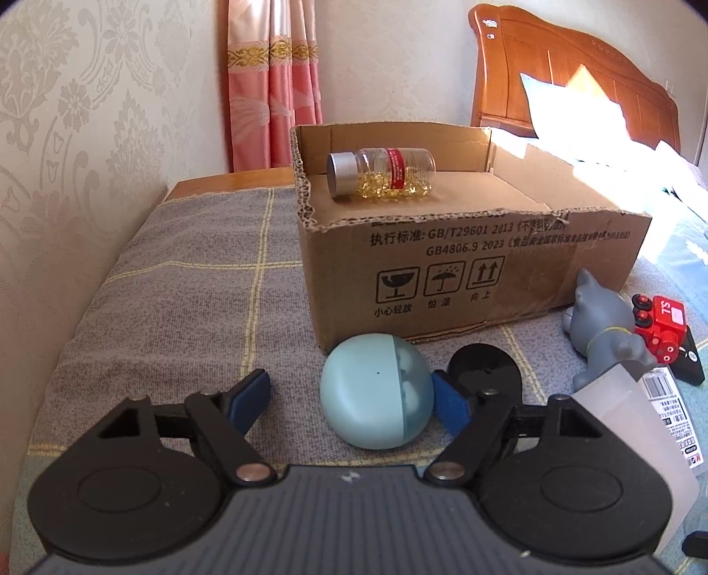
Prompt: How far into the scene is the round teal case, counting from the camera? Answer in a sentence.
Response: Its depth is about 0.131 m.

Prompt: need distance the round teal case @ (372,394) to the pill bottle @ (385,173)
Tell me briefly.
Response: About 0.202 m.

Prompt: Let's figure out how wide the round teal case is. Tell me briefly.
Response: About 0.048 m, judging by the image.

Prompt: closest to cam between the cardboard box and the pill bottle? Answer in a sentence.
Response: That's the cardboard box.

